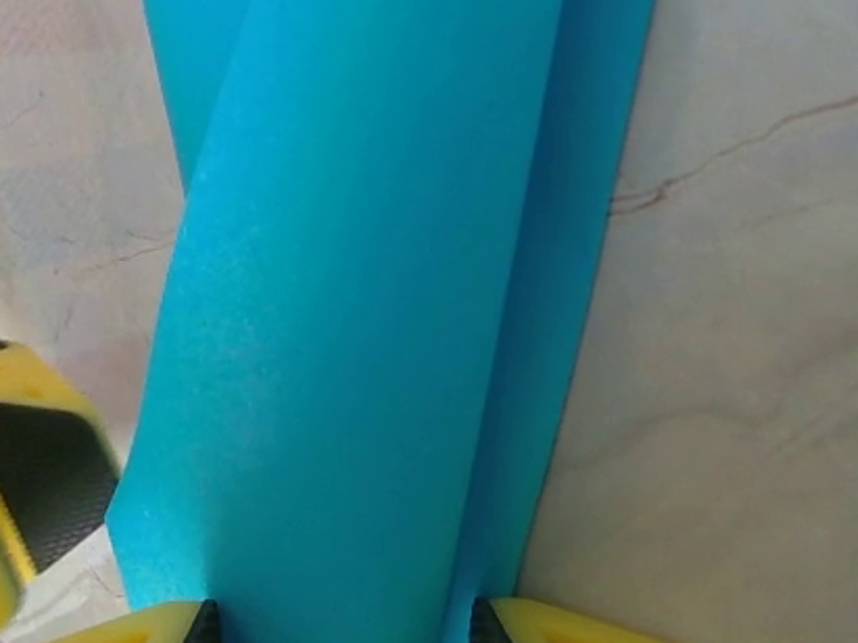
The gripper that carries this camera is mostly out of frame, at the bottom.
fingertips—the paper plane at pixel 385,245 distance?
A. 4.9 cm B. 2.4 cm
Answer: A. 4.9 cm
